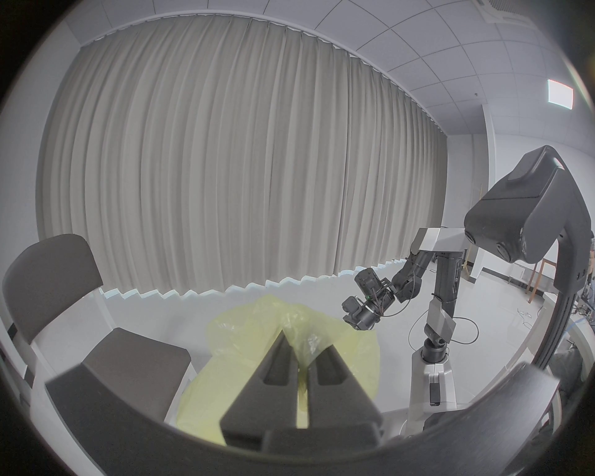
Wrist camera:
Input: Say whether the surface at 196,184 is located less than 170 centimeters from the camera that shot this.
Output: yes
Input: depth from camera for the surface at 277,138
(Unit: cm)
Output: ~125.0 centimeters
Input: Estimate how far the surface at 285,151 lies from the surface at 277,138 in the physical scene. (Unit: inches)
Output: ~5.2 inches
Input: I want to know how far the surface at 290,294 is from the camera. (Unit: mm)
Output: ~1474 millimeters
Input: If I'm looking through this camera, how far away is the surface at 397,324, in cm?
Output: ~107.0 centimeters
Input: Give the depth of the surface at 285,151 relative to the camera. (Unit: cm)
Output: ~129.2 centimeters
